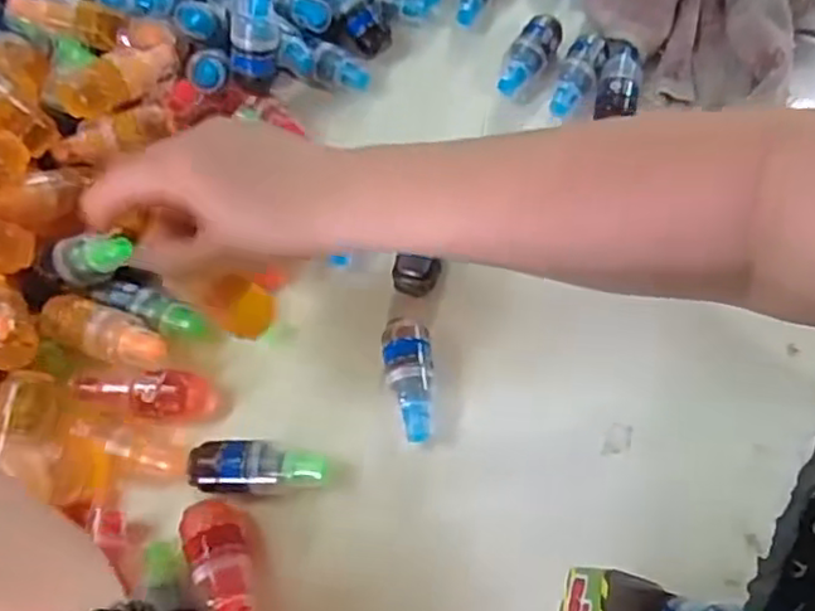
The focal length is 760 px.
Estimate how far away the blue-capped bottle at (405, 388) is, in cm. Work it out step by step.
Opposite edges: (403, 318), (417, 446)
Real size ≈ 7.8 cm
Size in the image = √((417 − 403)² + (446 − 318)²) = 129 px
Distance = focal length × real size ÷ size in the image = 760 × 7.8 ÷ 129 = 46.0 cm
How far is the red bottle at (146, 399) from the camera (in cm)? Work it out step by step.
Opposite edges: (72, 395), (223, 396)
Real size ≈ 9.2 cm
Size in the image = √((223 − 72)² + (396 − 395)²) = 151 px
Distance = focal length × real size ÷ size in the image = 760 × 9.2 ÷ 151 = 46.3 cm
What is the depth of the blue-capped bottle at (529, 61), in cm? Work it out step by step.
Opposite edges: (557, 19), (500, 93)
Real size ≈ 7.3 cm
Size in the image = √((557 − 500)² + (93 − 19)²) = 93 px
Distance = focal length × real size ÷ size in the image = 760 × 7.3 ÷ 93 = 59.7 cm
